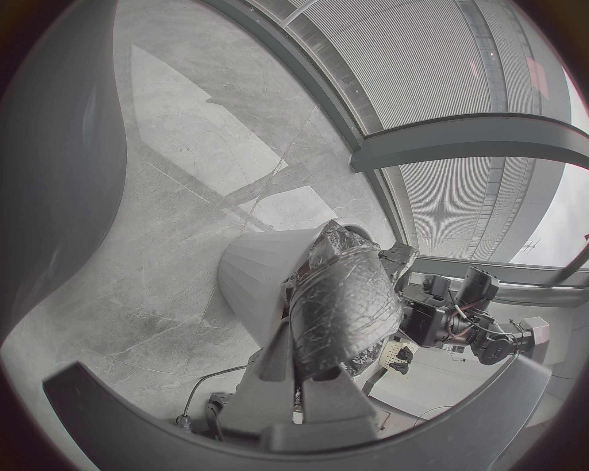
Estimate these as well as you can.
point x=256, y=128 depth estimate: 33.9 cm
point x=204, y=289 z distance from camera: 28.6 cm
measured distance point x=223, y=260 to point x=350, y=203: 54.7 cm
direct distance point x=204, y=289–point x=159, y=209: 17.4 cm
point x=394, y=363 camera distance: 117.2 cm
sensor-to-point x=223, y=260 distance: 27.2 cm
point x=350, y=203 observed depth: 63.7 cm
